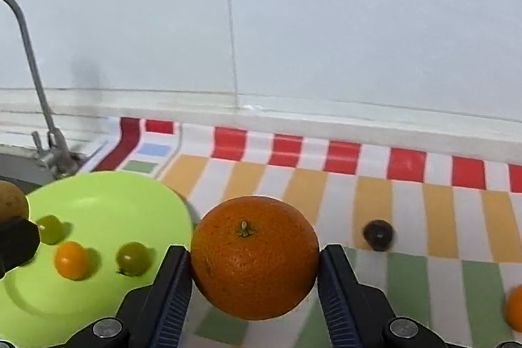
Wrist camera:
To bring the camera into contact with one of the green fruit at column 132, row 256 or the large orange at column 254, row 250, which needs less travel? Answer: the large orange
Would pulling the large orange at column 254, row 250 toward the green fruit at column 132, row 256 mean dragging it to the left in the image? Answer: yes
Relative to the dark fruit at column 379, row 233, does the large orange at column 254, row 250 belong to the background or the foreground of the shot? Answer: the foreground
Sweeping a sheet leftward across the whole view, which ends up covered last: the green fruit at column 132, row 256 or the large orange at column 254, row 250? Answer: the green fruit
